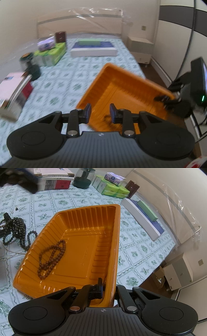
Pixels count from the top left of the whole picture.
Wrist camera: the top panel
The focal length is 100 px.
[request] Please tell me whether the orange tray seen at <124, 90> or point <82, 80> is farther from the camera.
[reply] Point <82, 80>.
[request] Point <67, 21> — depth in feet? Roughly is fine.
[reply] 4 feet.
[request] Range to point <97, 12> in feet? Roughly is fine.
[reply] 4 feet.
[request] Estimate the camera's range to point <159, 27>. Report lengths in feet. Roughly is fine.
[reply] 4 feet.
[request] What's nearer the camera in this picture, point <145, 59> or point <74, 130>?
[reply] Point <74, 130>.
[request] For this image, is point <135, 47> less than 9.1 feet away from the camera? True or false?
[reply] True.
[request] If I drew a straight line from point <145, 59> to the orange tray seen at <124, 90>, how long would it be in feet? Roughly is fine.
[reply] 5 feet.
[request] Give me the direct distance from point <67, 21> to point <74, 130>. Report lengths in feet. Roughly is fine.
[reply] 6 feet.
